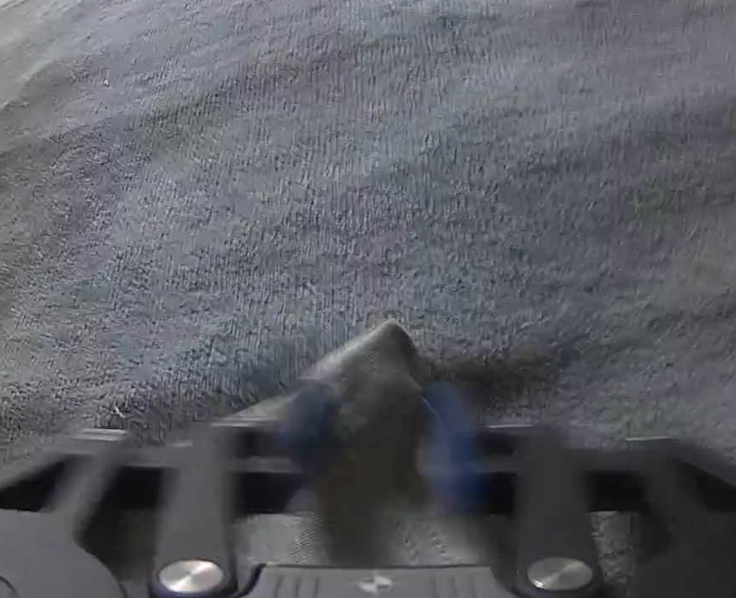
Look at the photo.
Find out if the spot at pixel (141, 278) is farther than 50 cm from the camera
nope

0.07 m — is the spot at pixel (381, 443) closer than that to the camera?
nope

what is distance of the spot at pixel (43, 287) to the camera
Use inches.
9.4 in

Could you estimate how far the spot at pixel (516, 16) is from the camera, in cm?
26.1 cm

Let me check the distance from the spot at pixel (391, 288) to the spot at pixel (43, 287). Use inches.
5.9 in

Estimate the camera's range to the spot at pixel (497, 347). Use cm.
17.0 cm

